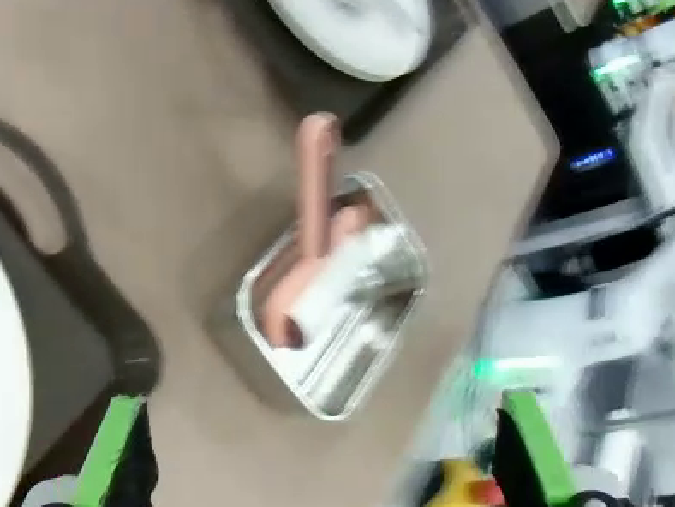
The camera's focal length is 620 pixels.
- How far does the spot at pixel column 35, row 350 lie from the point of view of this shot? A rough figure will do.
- about 34 centimeters
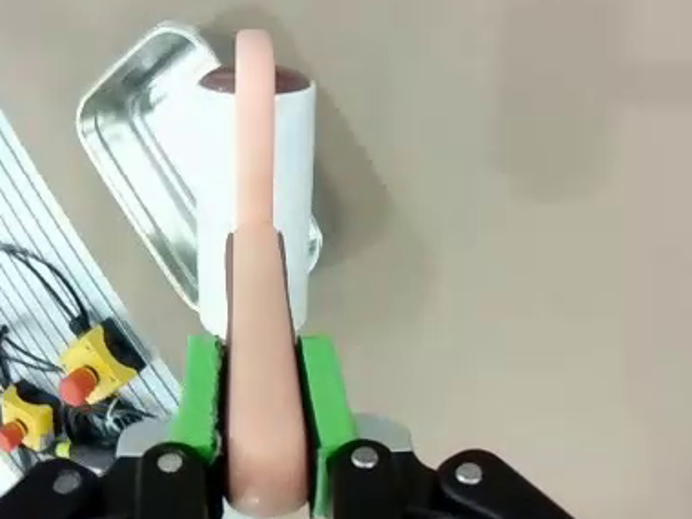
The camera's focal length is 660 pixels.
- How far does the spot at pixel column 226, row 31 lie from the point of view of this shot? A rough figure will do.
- about 43 centimeters
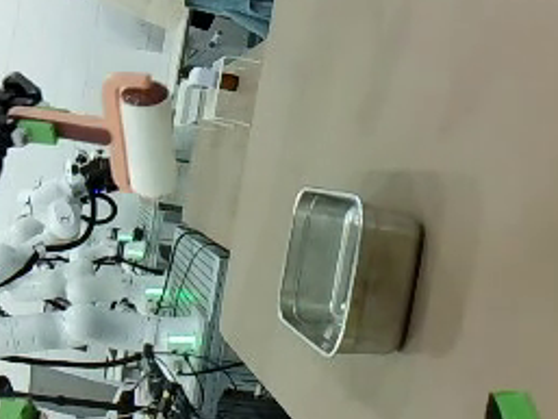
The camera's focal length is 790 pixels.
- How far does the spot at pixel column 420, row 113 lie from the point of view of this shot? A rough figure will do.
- about 63 centimeters
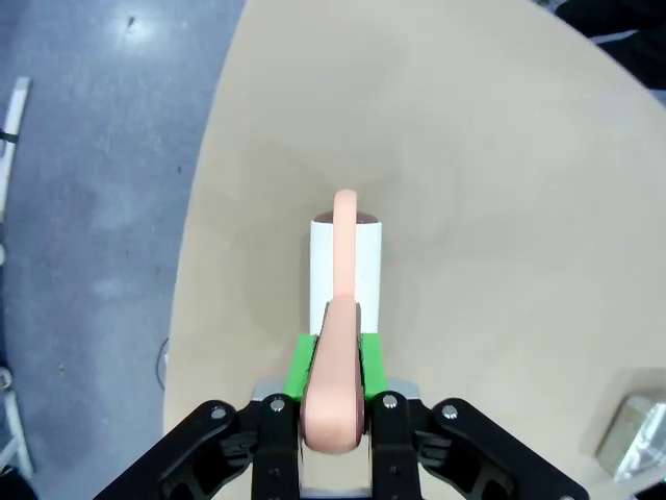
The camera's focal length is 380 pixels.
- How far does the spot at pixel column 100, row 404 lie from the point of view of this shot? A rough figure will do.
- about 110 centimeters
